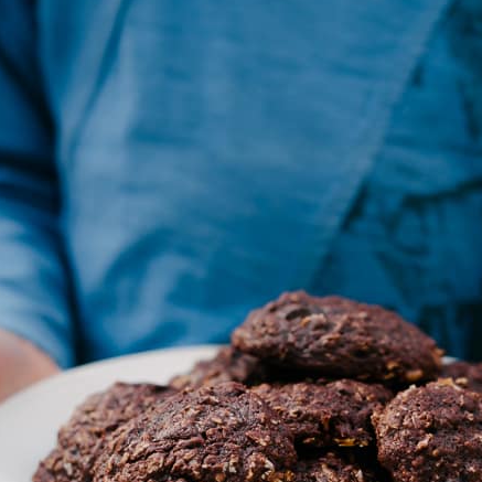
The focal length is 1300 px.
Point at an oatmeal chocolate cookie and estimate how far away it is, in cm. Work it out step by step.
Location: (338, 340)
Endpoints: (236, 329), (439, 355)
Apparent span = √((439 − 236)² + (355 − 329)²) = 205 px
Real span ≈ 8.2 cm
Depth = focal length × real span ÷ apparent span = 1300 × 8.2 ÷ 205 = 52.0 cm
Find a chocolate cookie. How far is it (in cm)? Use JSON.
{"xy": [193, 474], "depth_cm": 46.1}
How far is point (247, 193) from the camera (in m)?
0.57
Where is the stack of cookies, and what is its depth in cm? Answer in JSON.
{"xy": [311, 450], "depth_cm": 49.9}
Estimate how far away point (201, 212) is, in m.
0.58
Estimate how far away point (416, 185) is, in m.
0.57
